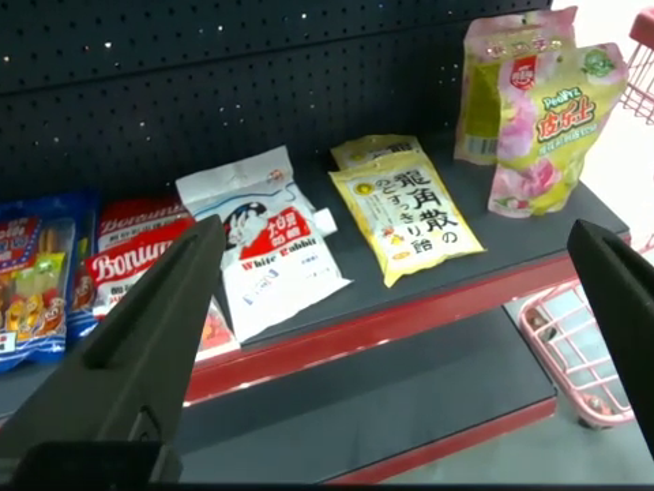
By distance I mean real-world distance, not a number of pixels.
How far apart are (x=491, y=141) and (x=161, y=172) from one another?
0.45 m

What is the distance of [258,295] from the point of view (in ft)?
1.57

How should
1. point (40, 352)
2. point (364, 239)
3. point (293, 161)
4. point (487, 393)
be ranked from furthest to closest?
point (487, 393)
point (293, 161)
point (364, 239)
point (40, 352)

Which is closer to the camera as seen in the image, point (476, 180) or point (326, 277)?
point (326, 277)

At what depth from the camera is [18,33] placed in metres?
0.47

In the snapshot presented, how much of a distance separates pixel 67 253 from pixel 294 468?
48.5cm

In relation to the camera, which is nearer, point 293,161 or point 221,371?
point 221,371

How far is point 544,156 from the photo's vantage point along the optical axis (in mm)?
509

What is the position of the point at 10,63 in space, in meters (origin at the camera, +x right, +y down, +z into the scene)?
(-0.320, -0.185, 0.482)

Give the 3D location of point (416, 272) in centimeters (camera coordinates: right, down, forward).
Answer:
(10.4, 3.2, 51.3)

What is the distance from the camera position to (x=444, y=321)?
0.52 m

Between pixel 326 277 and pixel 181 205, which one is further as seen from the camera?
pixel 181 205

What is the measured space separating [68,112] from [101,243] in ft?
0.50

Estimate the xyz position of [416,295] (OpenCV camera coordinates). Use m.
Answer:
(0.101, 0.057, 0.498)

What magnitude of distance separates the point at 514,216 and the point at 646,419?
518 millimetres

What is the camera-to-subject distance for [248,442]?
77.0 centimetres

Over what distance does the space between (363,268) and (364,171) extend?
0.15 m

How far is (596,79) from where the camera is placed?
486 millimetres

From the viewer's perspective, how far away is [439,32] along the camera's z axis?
1.920ft

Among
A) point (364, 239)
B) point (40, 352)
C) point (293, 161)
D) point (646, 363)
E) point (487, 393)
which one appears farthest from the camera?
point (487, 393)

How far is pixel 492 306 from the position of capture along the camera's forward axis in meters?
0.53

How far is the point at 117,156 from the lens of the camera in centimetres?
58.3

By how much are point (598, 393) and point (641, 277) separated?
93.6cm
